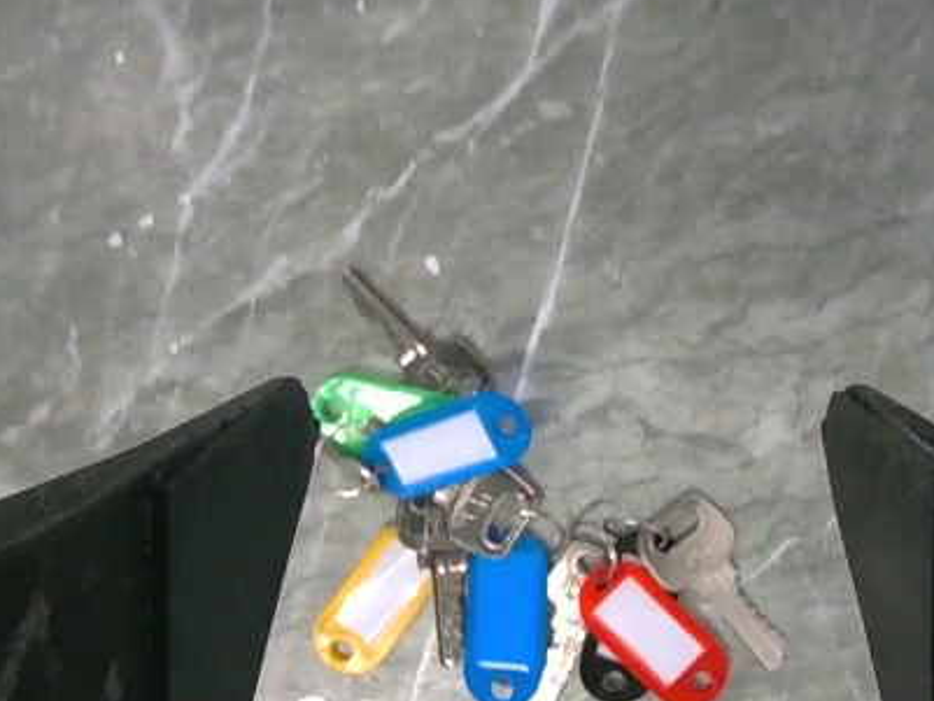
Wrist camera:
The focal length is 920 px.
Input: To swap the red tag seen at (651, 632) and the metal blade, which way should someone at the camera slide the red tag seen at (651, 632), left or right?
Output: left
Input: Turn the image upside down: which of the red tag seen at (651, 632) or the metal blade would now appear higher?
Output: the red tag
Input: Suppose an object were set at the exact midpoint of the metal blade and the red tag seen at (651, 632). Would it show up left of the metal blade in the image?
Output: no
